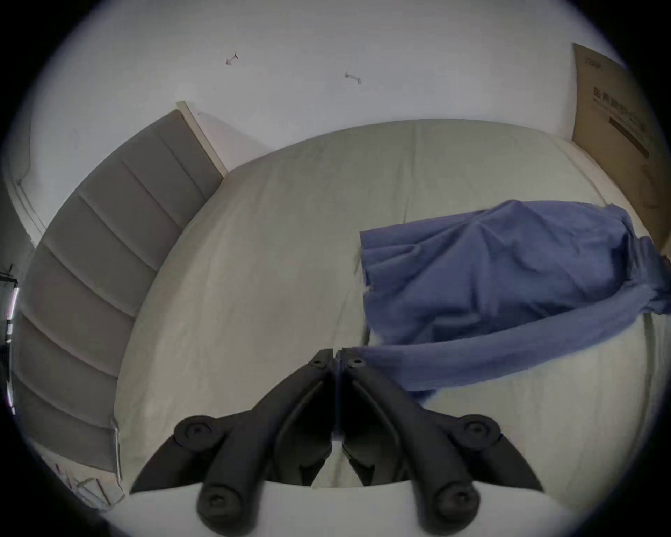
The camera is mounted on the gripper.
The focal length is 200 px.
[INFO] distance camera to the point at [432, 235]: 20.6 cm
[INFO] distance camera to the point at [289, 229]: 29.3 cm
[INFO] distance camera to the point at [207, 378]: 18.6 cm
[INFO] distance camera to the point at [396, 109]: 46.6 cm
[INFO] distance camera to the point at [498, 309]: 13.8 cm
